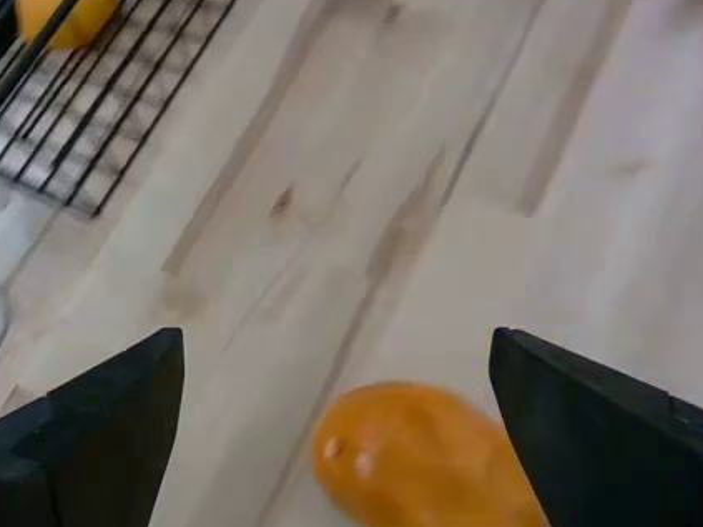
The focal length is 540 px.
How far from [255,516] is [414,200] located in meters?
0.18

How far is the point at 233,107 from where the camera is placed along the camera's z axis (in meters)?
0.34

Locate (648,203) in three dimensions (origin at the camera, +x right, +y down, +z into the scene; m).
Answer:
(0.145, -0.030, 0.281)

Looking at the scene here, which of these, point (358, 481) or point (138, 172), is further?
point (138, 172)

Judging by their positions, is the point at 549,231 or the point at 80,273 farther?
the point at 80,273

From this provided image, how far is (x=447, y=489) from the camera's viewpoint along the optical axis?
0.20 m

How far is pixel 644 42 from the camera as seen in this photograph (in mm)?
313

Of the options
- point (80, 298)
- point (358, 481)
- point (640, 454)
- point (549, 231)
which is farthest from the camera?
point (80, 298)

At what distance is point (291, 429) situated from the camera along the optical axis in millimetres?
265

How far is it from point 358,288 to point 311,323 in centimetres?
3.1

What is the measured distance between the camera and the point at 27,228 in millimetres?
330

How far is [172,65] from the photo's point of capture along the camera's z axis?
0.36 m

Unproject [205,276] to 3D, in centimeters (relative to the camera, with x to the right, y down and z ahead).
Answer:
(-8.4, 0.8, 30.0)

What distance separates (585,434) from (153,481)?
0.07 metres

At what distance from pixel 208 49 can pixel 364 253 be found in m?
0.19

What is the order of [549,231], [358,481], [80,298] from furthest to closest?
1. [80,298]
2. [549,231]
3. [358,481]

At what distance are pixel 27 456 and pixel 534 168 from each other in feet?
0.93

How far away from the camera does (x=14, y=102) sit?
37.0 cm

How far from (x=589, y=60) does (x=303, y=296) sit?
0.21 meters

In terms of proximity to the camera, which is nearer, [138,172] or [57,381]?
[57,381]

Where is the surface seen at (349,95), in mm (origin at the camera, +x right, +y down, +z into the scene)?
(-2, -103, 330)

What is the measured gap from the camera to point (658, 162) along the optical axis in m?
0.29

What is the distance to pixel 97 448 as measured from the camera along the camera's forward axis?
6.7cm
